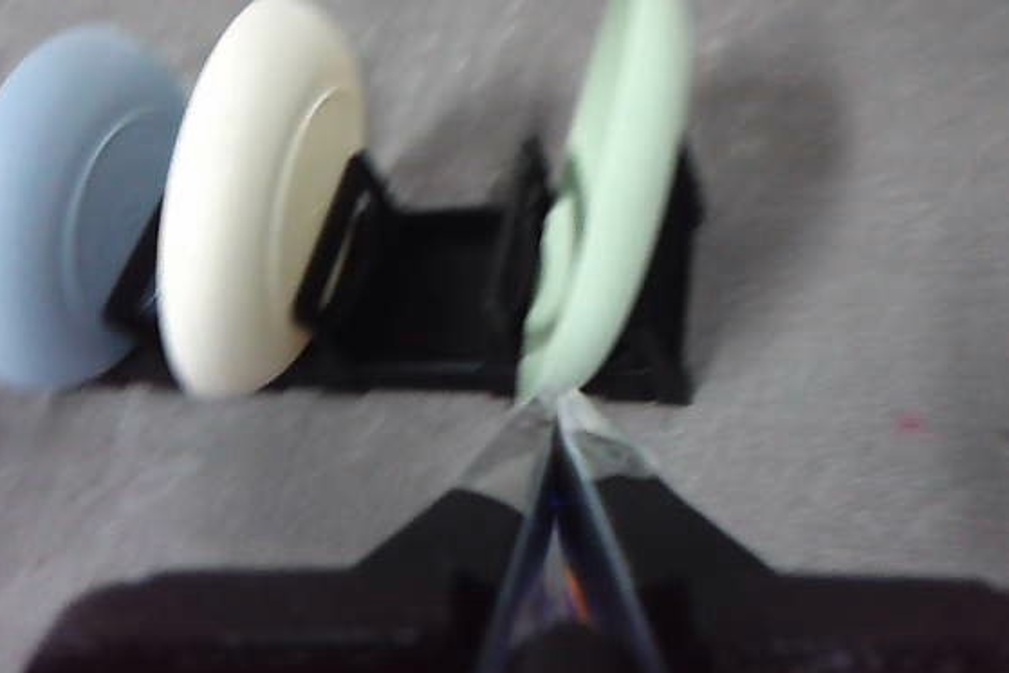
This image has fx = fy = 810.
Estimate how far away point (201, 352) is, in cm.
32.8
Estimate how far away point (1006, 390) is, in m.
0.339
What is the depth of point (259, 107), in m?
0.320
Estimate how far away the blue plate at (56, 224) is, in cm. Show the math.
Physical span ≈ 18.7 cm
Edge pixels: (19, 388), (96, 26)
Span in the image = √((96 - 19)² + (388 - 26)²) = 370 px
Distance from the camera = focal length × physical span / span in the image = 810 × 18.7 / 370 = 40.9 cm
